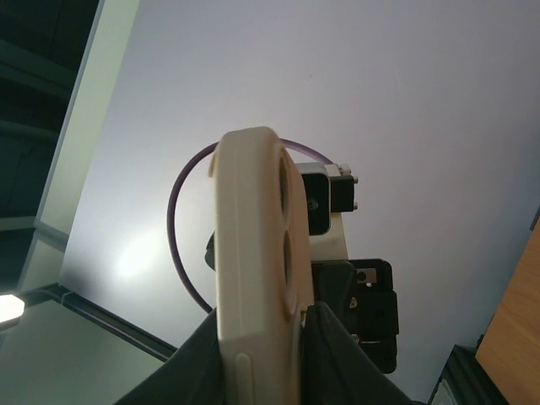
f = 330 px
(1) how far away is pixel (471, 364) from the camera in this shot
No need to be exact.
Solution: roughly 54cm
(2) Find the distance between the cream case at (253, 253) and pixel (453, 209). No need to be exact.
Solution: roughly 66cm
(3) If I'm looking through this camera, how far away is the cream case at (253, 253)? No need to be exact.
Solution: roughly 7cm
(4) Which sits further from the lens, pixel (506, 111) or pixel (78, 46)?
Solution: pixel (78, 46)
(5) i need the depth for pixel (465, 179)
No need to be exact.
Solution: roughly 62cm
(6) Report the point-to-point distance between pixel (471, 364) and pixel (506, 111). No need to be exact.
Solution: roughly 45cm
